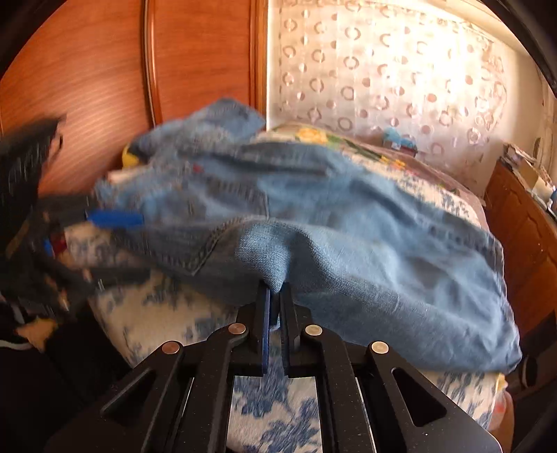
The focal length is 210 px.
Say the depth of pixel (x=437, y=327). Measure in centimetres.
10.8 centimetres
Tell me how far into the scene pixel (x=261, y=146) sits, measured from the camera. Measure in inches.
10.3 inches
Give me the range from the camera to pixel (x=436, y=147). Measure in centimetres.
139.1 centimetres
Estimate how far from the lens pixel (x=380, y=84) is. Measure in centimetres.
137.7 centimetres
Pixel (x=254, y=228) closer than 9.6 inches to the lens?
yes
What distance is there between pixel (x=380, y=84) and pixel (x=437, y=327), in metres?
2.032 metres
